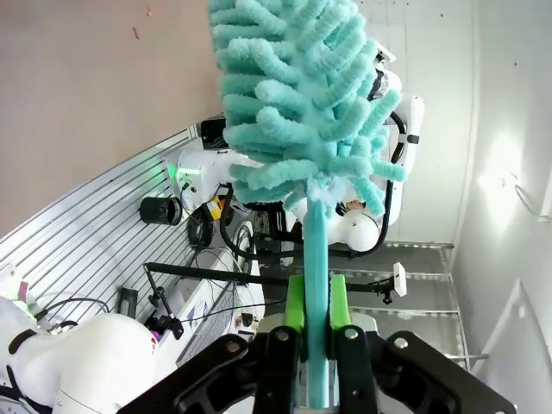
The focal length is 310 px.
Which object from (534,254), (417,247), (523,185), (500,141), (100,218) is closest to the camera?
(100,218)

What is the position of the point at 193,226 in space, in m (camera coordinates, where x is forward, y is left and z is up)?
(1.041, 0.285, -0.051)

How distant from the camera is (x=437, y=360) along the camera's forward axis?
0.284 feet

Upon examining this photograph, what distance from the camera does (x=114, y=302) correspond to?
728 millimetres

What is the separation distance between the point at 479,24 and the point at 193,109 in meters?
3.49

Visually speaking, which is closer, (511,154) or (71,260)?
(71,260)

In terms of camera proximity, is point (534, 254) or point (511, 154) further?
point (511, 154)

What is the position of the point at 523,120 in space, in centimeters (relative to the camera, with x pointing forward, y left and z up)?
(205.4, -216.9, 80.1)

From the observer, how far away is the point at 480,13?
2419mm

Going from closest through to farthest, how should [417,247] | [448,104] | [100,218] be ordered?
1. [100,218]
2. [448,104]
3. [417,247]

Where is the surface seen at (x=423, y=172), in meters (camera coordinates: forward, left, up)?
(3.411, -1.722, 0.465)

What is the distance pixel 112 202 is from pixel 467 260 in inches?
149.77

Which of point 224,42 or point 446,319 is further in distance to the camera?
point 446,319

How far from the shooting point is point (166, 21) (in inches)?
23.46

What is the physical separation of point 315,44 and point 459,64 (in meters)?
3.66

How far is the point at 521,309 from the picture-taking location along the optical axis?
1982 millimetres

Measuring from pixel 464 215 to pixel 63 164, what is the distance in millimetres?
4034

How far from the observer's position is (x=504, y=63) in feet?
7.47

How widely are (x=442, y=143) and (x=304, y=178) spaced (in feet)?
12.08

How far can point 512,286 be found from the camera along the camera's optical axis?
2184 millimetres

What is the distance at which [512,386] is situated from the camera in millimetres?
1803

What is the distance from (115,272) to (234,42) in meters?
0.78

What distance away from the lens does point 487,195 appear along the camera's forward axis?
2.88 m
